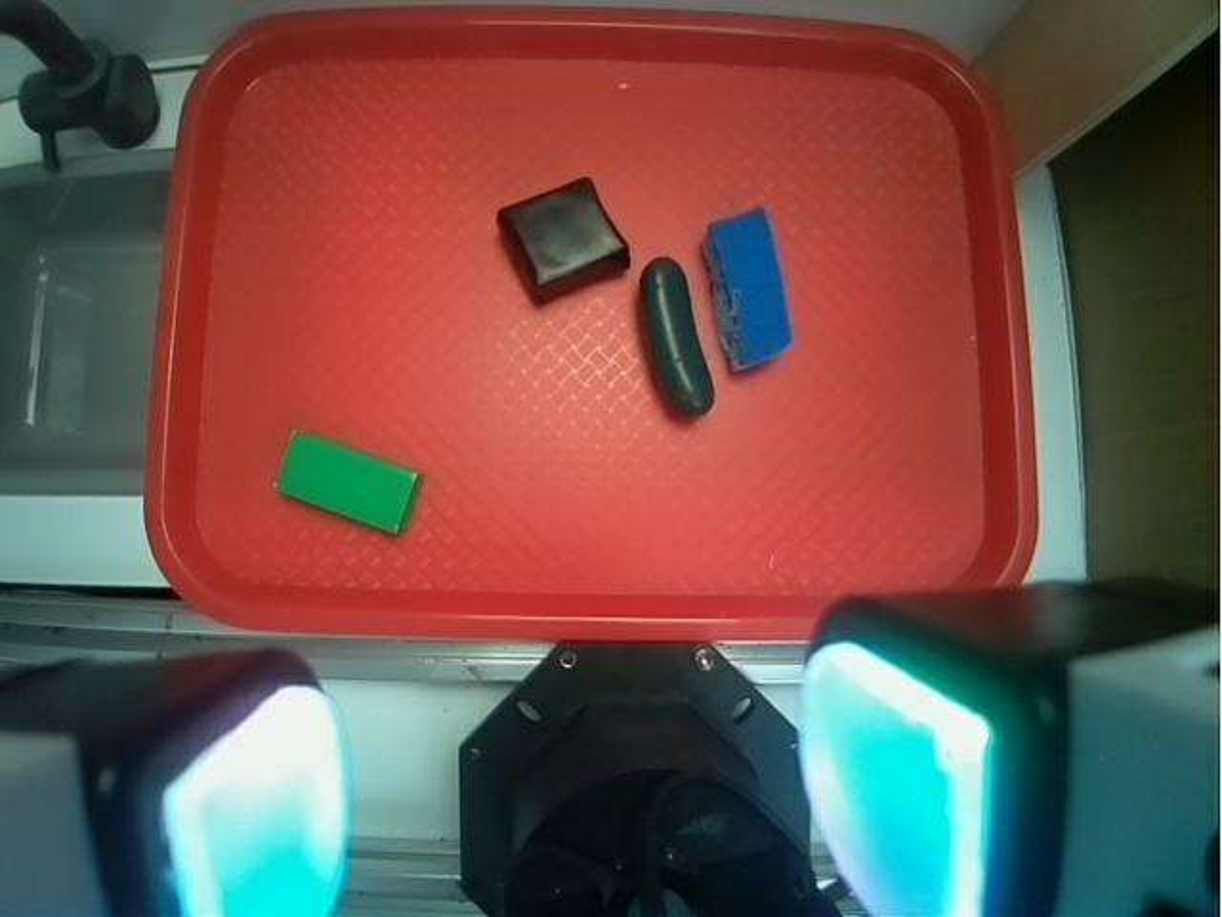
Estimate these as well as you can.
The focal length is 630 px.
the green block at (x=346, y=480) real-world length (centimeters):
6.2
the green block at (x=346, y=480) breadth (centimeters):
3.0
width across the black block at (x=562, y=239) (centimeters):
4.6
